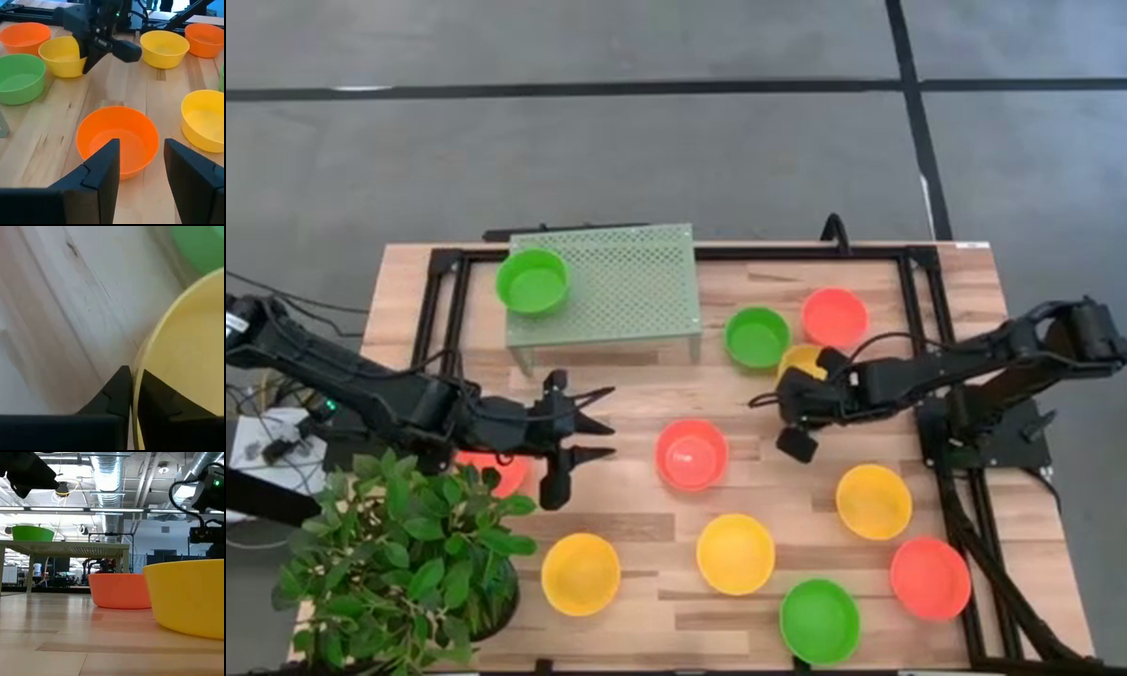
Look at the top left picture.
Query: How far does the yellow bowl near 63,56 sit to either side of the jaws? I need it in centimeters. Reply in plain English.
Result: Taken left-right from the claw, the yellow bowl near 63,56 is located 16.3 cm left.
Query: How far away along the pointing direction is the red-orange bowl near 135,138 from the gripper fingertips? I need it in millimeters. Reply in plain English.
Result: In the pointing direction, the distance still to close between the jaws and the red-orange bowl near 135,138 is 216 mm.
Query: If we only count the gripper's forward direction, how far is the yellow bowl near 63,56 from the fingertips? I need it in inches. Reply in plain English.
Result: The gripper's remaining advance to be level with the yellow bowl near 63,56 is 16.2 in.
